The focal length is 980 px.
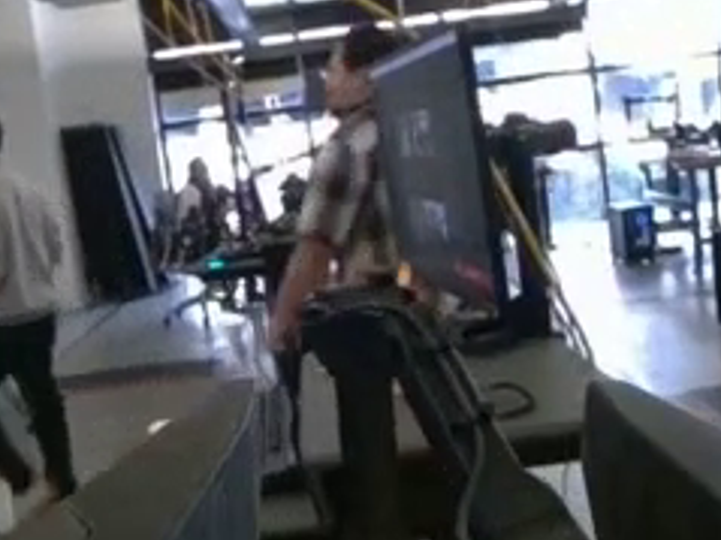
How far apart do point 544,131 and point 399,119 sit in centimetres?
24.1

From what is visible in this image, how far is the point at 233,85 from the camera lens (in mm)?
5743

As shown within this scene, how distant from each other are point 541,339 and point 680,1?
15.619 feet

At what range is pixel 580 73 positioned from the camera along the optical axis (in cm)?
596.3

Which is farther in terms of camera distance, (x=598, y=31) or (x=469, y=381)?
(x=598, y=31)

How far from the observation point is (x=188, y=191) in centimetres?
581.0

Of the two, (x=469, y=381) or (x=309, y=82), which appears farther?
(x=309, y=82)

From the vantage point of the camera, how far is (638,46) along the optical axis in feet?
19.446

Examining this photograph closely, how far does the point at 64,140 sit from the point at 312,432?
189.02 inches

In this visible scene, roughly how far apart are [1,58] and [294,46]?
5.590 ft

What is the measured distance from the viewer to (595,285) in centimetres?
621.8

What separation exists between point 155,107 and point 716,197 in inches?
130.58

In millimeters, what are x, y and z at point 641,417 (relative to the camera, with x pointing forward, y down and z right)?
(95, 14, 27)

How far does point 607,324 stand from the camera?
19.215 ft

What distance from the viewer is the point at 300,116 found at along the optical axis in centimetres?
583.0

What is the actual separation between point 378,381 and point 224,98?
5.115 m

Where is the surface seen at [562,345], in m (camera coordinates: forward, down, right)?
(1.667, 0.126, 0.338)

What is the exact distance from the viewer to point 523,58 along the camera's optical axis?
5.990m

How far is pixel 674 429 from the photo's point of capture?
0.092 m

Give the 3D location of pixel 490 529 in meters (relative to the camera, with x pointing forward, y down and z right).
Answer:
(0.633, 0.165, 0.082)
